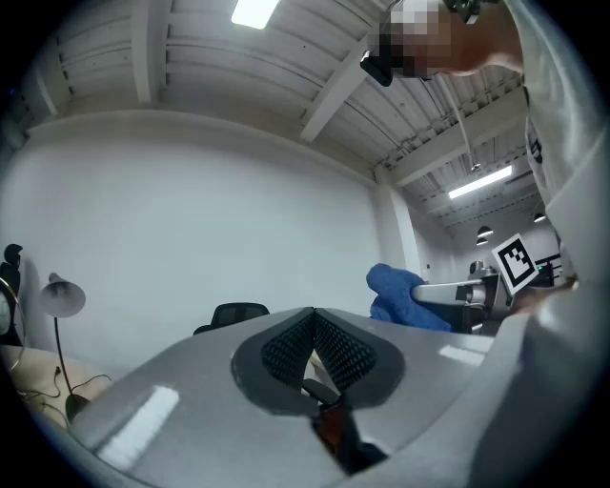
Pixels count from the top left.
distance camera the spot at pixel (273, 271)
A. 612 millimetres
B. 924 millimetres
B.
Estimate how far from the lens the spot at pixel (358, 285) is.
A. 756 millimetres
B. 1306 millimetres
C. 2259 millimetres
B.
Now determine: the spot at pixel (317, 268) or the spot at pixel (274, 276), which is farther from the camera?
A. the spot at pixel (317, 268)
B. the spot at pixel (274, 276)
A.
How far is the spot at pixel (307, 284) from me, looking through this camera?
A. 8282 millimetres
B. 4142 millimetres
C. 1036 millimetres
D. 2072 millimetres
C.
